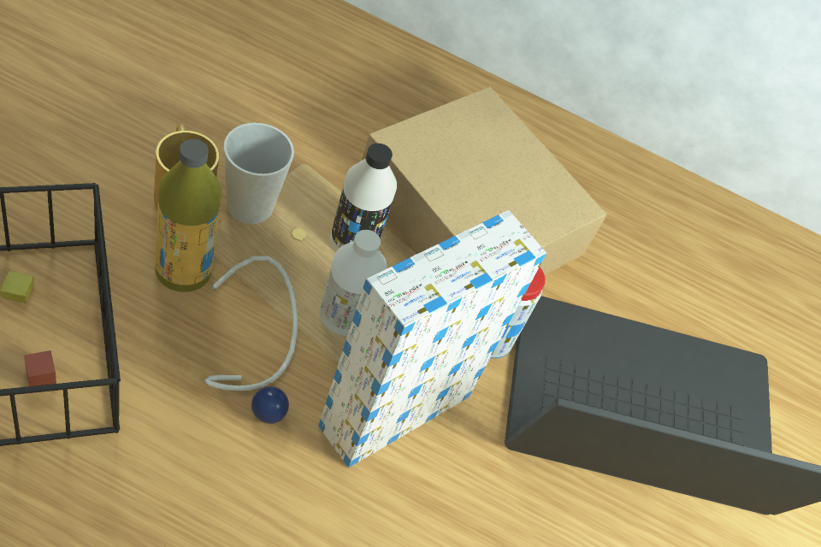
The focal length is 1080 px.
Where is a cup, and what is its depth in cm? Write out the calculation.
Location: (256, 156)
Endpoints: (259, 123), (259, 222)
Apparent span = 222 - 123 = 99 px
True span ≈ 12.8 cm
Distance from the camera = focal length × true span / apparent span = 1080 × 12.8 / 99 = 139.6 cm
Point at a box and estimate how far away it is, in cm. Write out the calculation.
Location: (484, 179)
Endpoints: (415, 250), (537, 138)
Apparent span = √((537 - 415)² + (250 - 138)²) = 166 px
True span ≈ 23.0 cm
Distance from the camera = focal length × true span / apparent span = 1080 × 23.0 / 166 = 149.6 cm
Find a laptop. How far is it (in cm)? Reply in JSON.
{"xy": [656, 393], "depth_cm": 137.7}
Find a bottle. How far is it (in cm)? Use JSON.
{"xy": [350, 279], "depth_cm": 125.1}
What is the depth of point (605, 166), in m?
1.613
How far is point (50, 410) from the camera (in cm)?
119.9
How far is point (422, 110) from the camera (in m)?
1.596
